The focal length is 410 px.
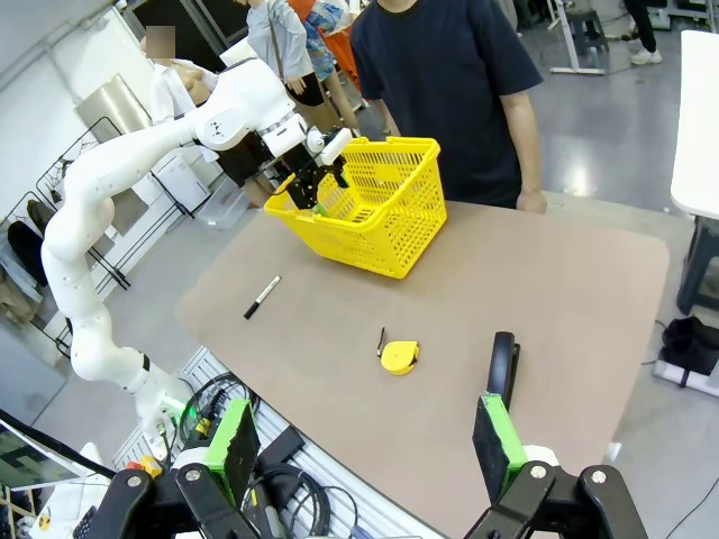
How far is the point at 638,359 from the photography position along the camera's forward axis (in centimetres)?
48.7

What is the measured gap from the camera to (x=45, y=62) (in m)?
2.952

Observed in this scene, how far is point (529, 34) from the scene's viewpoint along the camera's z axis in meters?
3.660

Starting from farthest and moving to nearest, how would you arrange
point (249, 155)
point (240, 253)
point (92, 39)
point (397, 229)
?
point (92, 39), point (249, 155), point (240, 253), point (397, 229)

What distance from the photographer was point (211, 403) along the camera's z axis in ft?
3.328

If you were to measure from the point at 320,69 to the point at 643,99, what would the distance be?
2288 mm

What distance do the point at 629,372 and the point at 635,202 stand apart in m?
1.770

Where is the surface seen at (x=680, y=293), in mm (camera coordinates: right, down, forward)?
(1292, 66, 1281)

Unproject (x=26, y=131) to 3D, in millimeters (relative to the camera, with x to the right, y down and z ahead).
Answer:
(-3538, -1541, 3057)

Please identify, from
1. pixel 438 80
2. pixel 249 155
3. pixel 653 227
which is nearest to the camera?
pixel 438 80

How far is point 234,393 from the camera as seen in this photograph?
1.017 metres

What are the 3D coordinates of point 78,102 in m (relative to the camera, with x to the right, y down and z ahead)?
(-3.072, -1.901, 3.380)

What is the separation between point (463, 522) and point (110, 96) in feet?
15.961

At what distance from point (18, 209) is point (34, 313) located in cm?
114.2

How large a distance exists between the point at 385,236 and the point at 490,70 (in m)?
0.496

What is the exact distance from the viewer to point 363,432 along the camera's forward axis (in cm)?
63.0

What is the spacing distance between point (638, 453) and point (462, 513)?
41.26 inches

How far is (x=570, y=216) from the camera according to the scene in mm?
1917

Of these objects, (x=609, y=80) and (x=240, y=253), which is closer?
(x=240, y=253)

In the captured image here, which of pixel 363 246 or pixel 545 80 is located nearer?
pixel 363 246

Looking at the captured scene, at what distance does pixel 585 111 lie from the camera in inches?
95.16

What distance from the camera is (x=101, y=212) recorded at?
664mm

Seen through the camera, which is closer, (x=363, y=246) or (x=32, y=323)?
(x=363, y=246)
